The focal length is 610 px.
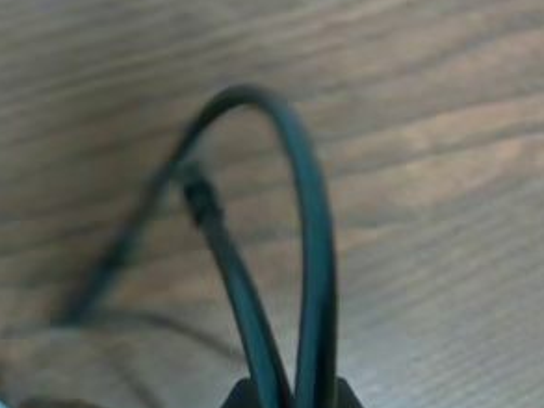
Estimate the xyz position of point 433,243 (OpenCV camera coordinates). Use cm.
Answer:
(5.6, 1.4, 20.8)

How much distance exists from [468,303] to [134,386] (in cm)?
11.4

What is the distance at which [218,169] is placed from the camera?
0.204m

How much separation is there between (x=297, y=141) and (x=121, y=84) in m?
0.063

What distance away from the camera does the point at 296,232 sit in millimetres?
203

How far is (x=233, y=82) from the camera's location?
21.1 cm

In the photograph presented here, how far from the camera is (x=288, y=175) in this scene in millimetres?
207

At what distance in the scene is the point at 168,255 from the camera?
0.648 ft

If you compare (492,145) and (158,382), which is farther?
(492,145)

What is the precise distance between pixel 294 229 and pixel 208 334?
1.75 inches

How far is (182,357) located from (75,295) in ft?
0.128

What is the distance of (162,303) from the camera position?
19.5cm

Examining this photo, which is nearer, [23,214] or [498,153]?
[23,214]

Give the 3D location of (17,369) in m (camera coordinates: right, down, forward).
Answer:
(-0.078, 0.051, 0.187)

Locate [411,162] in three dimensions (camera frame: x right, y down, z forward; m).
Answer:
(0.049, -0.015, 0.212)

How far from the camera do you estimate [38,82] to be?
20.4 centimetres

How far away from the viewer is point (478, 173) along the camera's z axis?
0.703 ft

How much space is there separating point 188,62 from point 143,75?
0.63 inches

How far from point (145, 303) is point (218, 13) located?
0.340ft

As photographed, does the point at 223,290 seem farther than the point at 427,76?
No

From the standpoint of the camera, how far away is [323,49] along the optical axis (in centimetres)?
21.6
